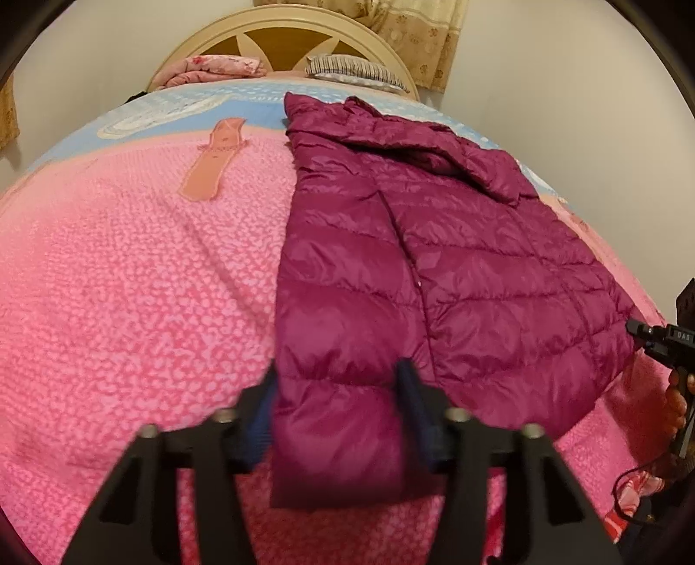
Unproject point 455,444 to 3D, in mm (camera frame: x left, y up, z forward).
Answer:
(-34, -43, 64)

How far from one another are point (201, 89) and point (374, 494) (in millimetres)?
1095

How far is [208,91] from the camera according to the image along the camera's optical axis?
23.46 inches

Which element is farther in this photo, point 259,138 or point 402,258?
point 259,138

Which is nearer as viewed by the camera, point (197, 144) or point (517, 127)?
point (197, 144)

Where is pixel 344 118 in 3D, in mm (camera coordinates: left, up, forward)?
(-6, 222, 281)

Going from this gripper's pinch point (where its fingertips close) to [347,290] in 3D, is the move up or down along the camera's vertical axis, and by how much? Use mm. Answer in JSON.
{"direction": "up", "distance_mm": 38}

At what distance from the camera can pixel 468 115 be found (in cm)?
160.2

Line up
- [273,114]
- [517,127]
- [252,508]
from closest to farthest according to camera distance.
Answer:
1. [252,508]
2. [273,114]
3. [517,127]

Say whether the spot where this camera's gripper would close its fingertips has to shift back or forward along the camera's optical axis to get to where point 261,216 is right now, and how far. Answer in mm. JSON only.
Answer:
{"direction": "forward", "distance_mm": 40}

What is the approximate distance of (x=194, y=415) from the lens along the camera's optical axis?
0.301 ft

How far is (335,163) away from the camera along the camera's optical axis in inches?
8.20

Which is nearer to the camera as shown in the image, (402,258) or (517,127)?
(402,258)

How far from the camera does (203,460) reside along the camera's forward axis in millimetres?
53

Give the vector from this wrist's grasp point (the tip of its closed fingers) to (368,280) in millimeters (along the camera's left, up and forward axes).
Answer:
(-15, 43, 2)

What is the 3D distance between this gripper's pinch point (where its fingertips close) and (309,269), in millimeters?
50

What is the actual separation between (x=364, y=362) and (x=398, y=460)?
0.138 ft

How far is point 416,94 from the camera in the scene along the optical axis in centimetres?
145.6

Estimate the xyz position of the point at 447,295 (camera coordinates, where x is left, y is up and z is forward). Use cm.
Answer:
(-5.8, 0.1, 13.6)

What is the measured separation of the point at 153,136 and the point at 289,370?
1.368 feet

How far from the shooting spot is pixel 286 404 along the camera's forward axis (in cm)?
9.2

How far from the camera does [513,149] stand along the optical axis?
1373 millimetres

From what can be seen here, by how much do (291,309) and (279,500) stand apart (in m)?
0.08

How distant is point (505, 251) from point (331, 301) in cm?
15.5

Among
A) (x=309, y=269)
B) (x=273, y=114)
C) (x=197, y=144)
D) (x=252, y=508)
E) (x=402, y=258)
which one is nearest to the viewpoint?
(x=252, y=508)

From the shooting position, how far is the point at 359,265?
136 millimetres

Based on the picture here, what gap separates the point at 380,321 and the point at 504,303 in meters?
0.09
